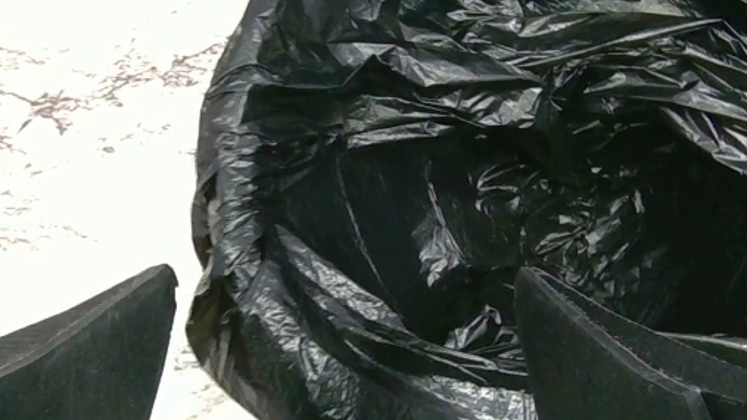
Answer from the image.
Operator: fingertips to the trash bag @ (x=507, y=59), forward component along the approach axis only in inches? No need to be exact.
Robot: 4
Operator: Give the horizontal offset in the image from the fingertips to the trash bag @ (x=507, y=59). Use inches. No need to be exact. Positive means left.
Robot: -2
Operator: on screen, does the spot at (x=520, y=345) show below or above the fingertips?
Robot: below
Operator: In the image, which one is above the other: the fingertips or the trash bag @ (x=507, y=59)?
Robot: the trash bag @ (x=507, y=59)
